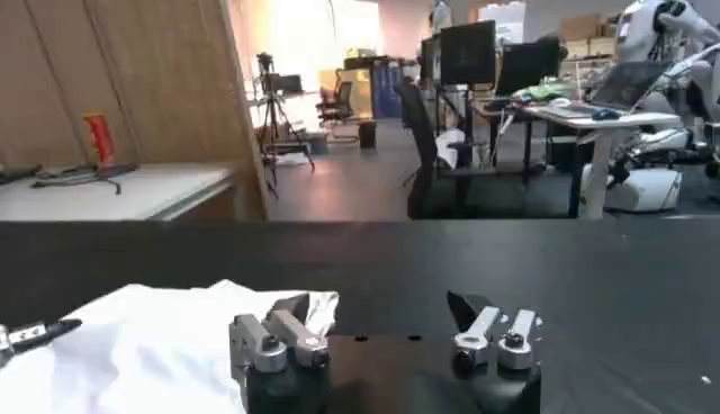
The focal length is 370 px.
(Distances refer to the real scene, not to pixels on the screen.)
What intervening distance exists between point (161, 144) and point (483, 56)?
6.270 ft

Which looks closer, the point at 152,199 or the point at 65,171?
the point at 152,199

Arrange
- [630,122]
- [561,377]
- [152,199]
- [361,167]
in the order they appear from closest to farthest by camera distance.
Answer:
[561,377], [152,199], [630,122], [361,167]

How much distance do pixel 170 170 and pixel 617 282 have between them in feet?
4.690

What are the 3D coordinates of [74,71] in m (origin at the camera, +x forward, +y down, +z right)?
(1.526, -0.591, -1.211)

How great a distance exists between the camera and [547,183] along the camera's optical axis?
324.0 centimetres

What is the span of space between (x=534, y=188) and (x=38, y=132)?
333.7cm

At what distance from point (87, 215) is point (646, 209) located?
3.090m

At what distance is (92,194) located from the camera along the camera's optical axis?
45.04 inches

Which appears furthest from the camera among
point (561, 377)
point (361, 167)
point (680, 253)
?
point (361, 167)

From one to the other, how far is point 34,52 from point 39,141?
1.236 ft

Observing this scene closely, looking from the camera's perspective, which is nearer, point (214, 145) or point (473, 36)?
point (214, 145)

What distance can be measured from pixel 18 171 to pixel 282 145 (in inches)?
143.03

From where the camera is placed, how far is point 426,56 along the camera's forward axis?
352.2cm

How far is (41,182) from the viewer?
1.341 m

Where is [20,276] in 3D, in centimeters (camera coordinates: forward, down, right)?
(61.2, 10.8, -57.6)

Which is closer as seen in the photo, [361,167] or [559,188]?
[559,188]

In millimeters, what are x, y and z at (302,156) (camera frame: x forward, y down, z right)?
(5021, -750, -825)

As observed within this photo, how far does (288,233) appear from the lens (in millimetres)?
674

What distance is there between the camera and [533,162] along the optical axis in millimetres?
3666

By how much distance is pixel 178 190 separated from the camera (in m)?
1.096

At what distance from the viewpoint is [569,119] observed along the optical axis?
151.5 cm

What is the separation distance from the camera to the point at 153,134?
5.091 feet
